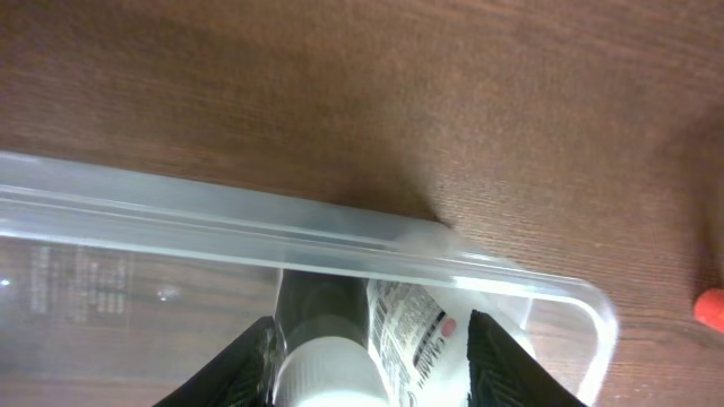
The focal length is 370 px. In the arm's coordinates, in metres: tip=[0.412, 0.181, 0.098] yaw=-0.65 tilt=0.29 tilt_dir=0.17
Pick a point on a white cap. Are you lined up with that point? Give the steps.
White cap: pixel (329, 367)
Going straight down, the gripper lands at: (355, 328)
Offset right in the picture ~ -0.008 m
Offset up in the picture ~ -0.005 m
Picture right, in the arm's axes = (cos(yaw), sin(yaw)) = (cos(-0.65), sin(-0.65)) = (0.796, -0.605)
Picture up, in the arm's axes = (-sin(yaw), cos(yaw)) = (0.605, 0.796)
Move = offset right * picture right + offset up * picture up = -0.008 * (0.796, -0.605) + (-0.005) * (0.605, 0.796) = (-0.009, 0.001) m
Goal = tip + move = (0.412, 0.181) + (-0.009, 0.001) = (0.403, 0.182) m
Distance to move = sqrt((-0.009)**2 + 0.001**2) = 0.009 m
Lined up (within 0.02 m)? 0.009 < 0.02, so yes
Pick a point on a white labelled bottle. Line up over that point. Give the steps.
White labelled bottle: pixel (421, 332)
Going straight down, the gripper lands at: (355, 328)
Offset right in the picture ~ 0.030 m
Offset up in the picture ~ -0.021 m
Picture right, in the arm's axes = (cos(yaw), sin(yaw)) = (cos(-0.65), sin(-0.65)) = (0.796, -0.605)
Picture up, in the arm's axes = (-sin(yaw), cos(yaw)) = (0.605, 0.796)
Move = offset right * picture right + offset up * picture up = 0.030 * (0.796, -0.605) + (-0.021) * (0.605, 0.796) = (0.011, -0.035) m
Goal = tip + move = (0.412, 0.181) + (0.011, -0.035) = (0.423, 0.146) m
Distance to move = sqrt(0.011**2 + (-0.035)**2) = 0.037 m
Lined up already (within 0.02 m)? 0.037 >= 0.02, so no
